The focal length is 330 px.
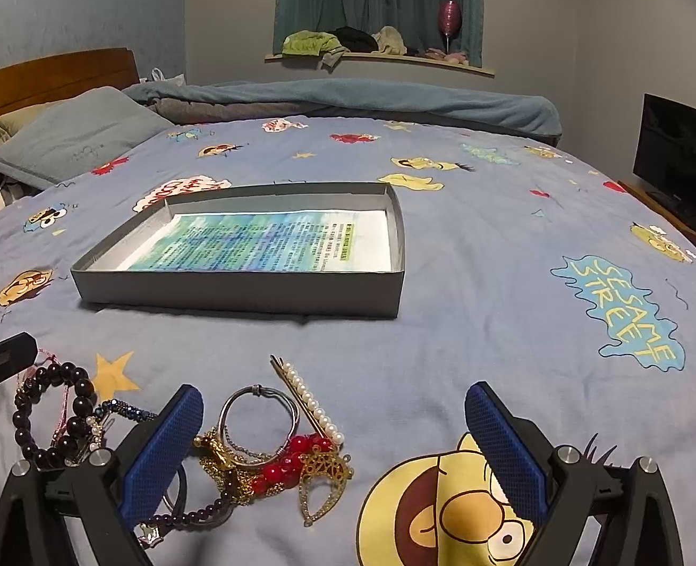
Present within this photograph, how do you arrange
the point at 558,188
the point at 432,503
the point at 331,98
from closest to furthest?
1. the point at 432,503
2. the point at 558,188
3. the point at 331,98

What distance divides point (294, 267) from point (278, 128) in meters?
0.778

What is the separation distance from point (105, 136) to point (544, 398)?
1188 mm

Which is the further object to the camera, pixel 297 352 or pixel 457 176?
pixel 457 176

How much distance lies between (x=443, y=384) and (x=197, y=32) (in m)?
2.763

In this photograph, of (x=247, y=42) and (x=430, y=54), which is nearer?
(x=247, y=42)

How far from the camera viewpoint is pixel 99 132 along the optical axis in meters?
0.751

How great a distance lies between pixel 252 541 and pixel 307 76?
2.460 metres

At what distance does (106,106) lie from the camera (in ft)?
2.759

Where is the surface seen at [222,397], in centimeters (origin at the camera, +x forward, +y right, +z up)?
(16.8, -7.1, -6.5)

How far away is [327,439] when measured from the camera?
0.140 meters

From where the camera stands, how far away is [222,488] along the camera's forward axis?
129 mm

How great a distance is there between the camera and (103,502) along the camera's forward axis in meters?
0.040

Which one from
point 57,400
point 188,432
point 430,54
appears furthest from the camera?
point 430,54

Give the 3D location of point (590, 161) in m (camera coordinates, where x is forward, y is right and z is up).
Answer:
(1.616, 1.613, 0.817)

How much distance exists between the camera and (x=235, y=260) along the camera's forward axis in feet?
0.952

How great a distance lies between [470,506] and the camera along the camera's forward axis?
0.388 ft

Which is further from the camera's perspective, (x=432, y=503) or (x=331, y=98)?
(x=331, y=98)

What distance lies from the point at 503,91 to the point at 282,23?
1.638m

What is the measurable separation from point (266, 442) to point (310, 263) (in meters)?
0.167

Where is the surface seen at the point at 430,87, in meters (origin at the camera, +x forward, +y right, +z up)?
(1.074, 0.324, 0.755)

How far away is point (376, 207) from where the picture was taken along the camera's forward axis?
36.7cm

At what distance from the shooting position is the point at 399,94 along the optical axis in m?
1.069
